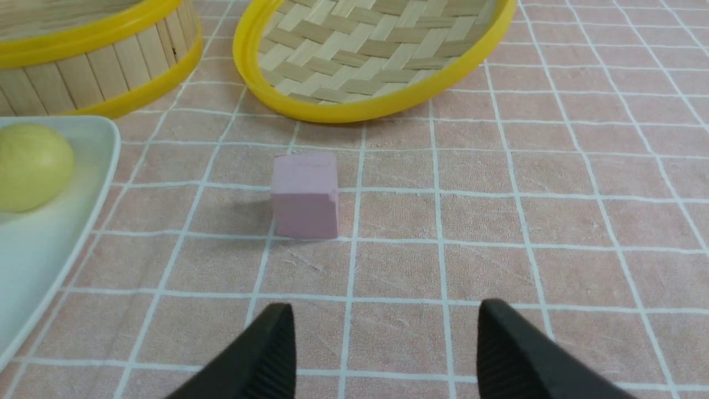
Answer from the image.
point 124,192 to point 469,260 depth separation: 4.3 cm
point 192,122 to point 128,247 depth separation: 8.4 cm
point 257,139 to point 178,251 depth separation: 7.1 cm
